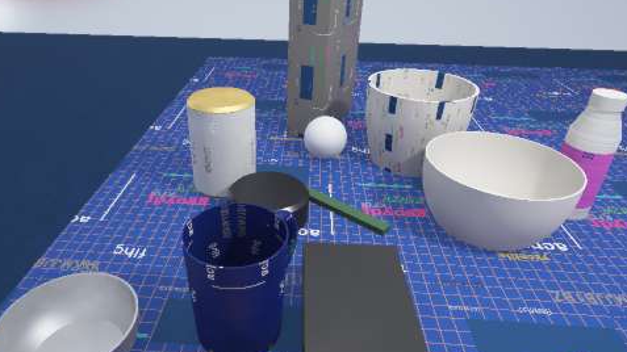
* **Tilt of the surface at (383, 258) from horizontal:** 0 degrees
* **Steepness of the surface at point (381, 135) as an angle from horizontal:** 81 degrees
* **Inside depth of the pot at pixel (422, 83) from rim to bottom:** 3.8 in
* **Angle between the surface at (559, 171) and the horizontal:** 86 degrees
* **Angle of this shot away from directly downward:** 60 degrees
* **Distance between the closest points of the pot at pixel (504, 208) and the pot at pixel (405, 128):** 0.4 in
